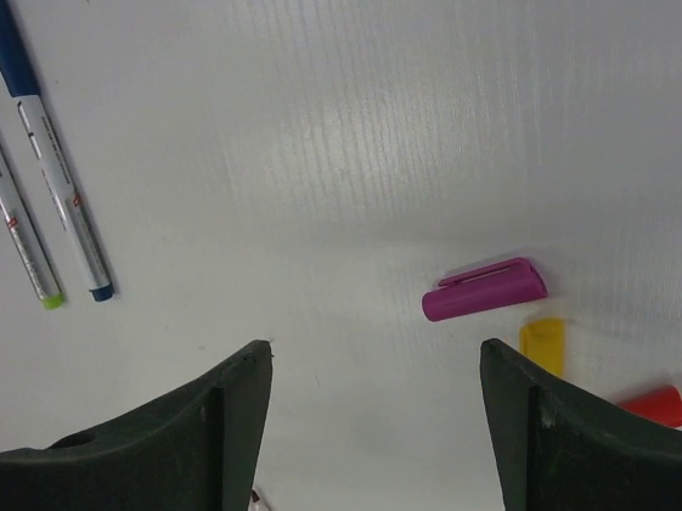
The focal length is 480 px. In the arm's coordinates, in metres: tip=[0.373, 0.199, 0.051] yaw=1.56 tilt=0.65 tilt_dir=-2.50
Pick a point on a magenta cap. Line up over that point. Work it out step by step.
Magenta cap: pixel (509, 282)
Where the gripper would land: (416, 307)
Offset right in the image: about 0.035 m
Offset up in the image: about 0.017 m
Image right, in the arm's axes = (cos(yaw), sin(yaw)) = (cos(1.56), sin(1.56)) = (0.011, 1.000)
Image up, in the arm's axes = (-sin(yaw), cos(yaw)) = (-1.000, 0.011)
Move = offset right * image right + offset up * image up = 0.035 * (0.011, 1.000) + 0.017 * (-1.000, 0.011) = (-0.017, 0.035) m
Goal = tip + move = (0.373, 0.199) + (-0.017, 0.035) = (0.356, 0.234) m
Distance to move = sqrt((-0.017)^2 + 0.035^2) = 0.039 m
Lined up already (within 0.02 m)? 0.039 >= 0.02, so no
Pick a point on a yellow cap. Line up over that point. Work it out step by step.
Yellow cap: pixel (542, 337)
Where the gripper would land: (416, 307)
Offset right in the image: about 0.047 m
Offset up in the image: about -0.001 m
Image right, in the arm's axes = (cos(yaw), sin(yaw)) = (cos(1.56), sin(1.56)) = (0.011, 1.000)
Image up, in the arm's axes = (-sin(yaw), cos(yaw)) = (-1.000, 0.011)
Move = offset right * image right + offset up * image up = 0.047 * (0.011, 1.000) + (-0.001) * (-1.000, 0.011) = (0.002, 0.047) m
Goal = tip + move = (0.373, 0.199) + (0.002, 0.047) = (0.375, 0.246) m
Distance to move = sqrt(0.002^2 + 0.047^2) = 0.047 m
Lined up already (within 0.02 m)? 0.047 >= 0.02, so no
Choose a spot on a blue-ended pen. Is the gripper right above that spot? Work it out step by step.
Blue-ended pen: pixel (61, 187)
Where the gripper would land: (416, 307)
Offset right in the image: about -0.175 m
Offset up in the image: about 0.036 m
Image right, in the arm's axes = (cos(yaw), sin(yaw)) = (cos(1.56), sin(1.56)) = (0.011, 1.000)
Image up, in the arm's axes = (-sin(yaw), cos(yaw)) = (-1.000, 0.011)
Move = offset right * image right + offset up * image up = -0.175 * (0.011, 1.000) + 0.036 * (-1.000, 0.011) = (-0.038, -0.175) m
Goal = tip + move = (0.373, 0.199) + (-0.038, -0.175) = (0.335, 0.024) m
Distance to move = sqrt((-0.038)^2 + (-0.175)^2) = 0.179 m
Lined up (within 0.02 m)? 0.179 >= 0.02, so no
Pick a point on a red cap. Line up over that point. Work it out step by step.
Red cap: pixel (660, 406)
Where the gripper would land: (416, 307)
Offset right in the image: about 0.085 m
Offset up in the image: about -0.018 m
Image right, in the arm's axes = (cos(yaw), sin(yaw)) = (cos(1.56), sin(1.56)) = (0.011, 1.000)
Image up, in the arm's axes = (-sin(yaw), cos(yaw)) = (-1.000, 0.011)
Move = offset right * image right + offset up * image up = 0.085 * (0.011, 1.000) + (-0.018) * (-1.000, 0.011) = (0.019, 0.085) m
Goal = tip + move = (0.373, 0.199) + (0.019, 0.085) = (0.392, 0.284) m
Distance to move = sqrt(0.019^2 + 0.085^2) = 0.087 m
Lined up already (within 0.02 m)? 0.087 >= 0.02, so no
